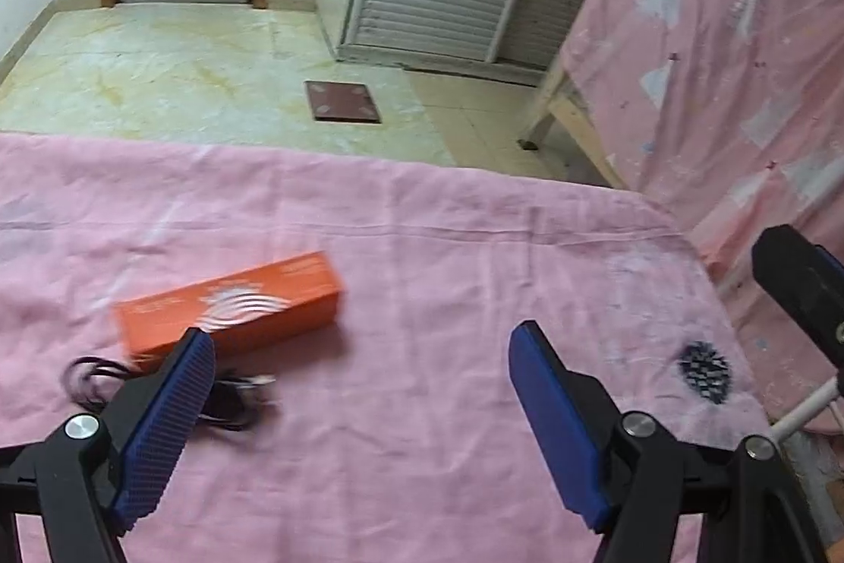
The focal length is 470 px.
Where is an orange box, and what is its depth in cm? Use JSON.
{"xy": [256, 307], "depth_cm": 18.0}
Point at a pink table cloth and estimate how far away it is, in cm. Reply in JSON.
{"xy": [386, 530], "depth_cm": 14.6}
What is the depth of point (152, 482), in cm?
7.0
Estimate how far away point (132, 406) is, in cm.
7.9
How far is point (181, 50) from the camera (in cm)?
184.1
